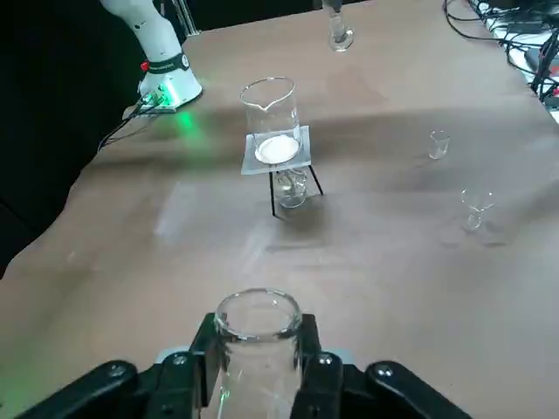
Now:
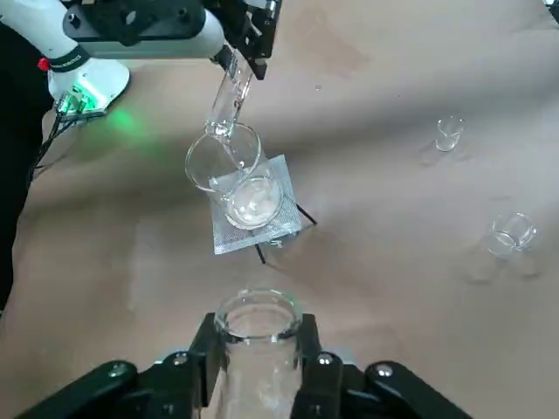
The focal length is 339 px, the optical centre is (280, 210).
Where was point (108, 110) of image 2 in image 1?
[178, 110]
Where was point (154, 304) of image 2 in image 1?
[175, 233]
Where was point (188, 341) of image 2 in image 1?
[195, 261]
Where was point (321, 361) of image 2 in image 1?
on the gripper
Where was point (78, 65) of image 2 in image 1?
[169, 70]
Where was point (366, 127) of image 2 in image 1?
[376, 139]
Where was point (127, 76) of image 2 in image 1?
[199, 89]
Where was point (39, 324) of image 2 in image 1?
[75, 238]
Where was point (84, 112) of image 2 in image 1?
[159, 106]
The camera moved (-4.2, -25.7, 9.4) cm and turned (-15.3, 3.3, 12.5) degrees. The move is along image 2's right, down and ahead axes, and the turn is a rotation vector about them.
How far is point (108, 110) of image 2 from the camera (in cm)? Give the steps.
Match in image 1: (178, 110)
Lens distortion: small
Corrected for the turn = (178, 110) rotated by (15.3, -3.3, -12.5) degrees = (110, 29)
Parallax in y = 29 - 110 = -81 px
Pixels from centre = 29 - 210 = -181 px
Depth = (focal length * move down - pixels from centre * move ahead) / parallax = (339 * (-25.7) - (-181) * 9.4) / (-81) = (-8712.3 - (-1701.4)) / (-81) = -7010.9 / (-81) = 86.6 cm
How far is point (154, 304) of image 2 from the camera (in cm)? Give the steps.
Match in image 1: (175, 233)
Lens distortion: small
Corrected for the turn = (175, 233) rotated by (15.3, -3.3, -12.5) degrees = (150, 167)
Parallax in y = 167 - 304 = -137 px
Pixels from centre = 167 - 210 = -43 px
Depth = (focal length * move down - pixels from centre * move ahead) / parallax = (339 * (-25.7) - (-43) * 9.4) / (-137) = (-8712.3 - (-404.2)) / (-137) = -8308.1 / (-137) = 60.6 cm
